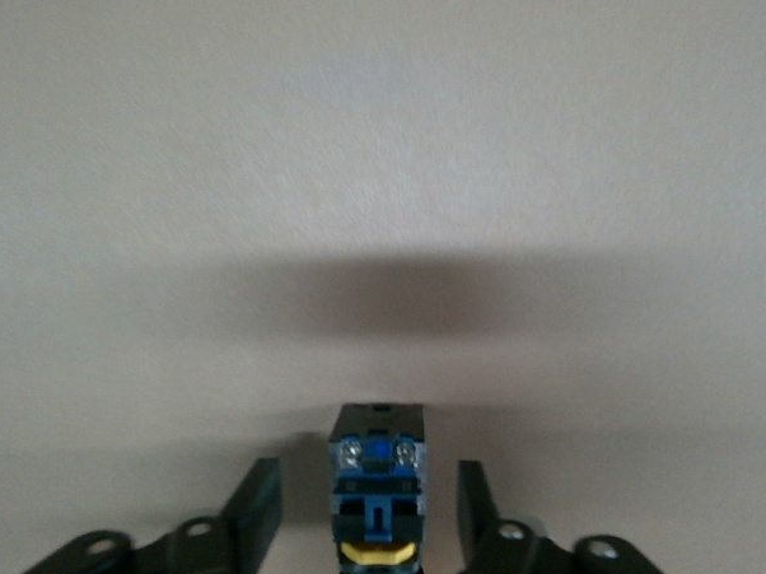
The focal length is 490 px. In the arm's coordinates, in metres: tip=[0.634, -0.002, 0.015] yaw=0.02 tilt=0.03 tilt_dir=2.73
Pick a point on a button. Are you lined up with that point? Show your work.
Button: at (378, 489)
Spot straight below the gripper: (371, 486)
Error right in the picture ~ 0.003 m
Error up in the picture ~ 0.008 m
Picture right, in the arm's axes = (cos(yaw), sin(yaw)) = (cos(0.02), sin(0.02)) = (1.000, 0.020)
Picture up, in the arm's axes = (-sin(yaw), cos(yaw)) = (-0.020, 1.000)
Move = error right * picture right + error up * picture up = 0.003 * (1.000, 0.020) + 0.008 * (-0.020, 1.000) = (0.003, 0.008) m
Goal = tip + move = (0.634, -0.002) + (0.003, 0.008) = (0.637, 0.006) m
Length of the move = sqrt(0.003**2 + 0.008**2) = 0.009 m
Lined up (within 0.02 m)? 0.009 < 0.02, so yes
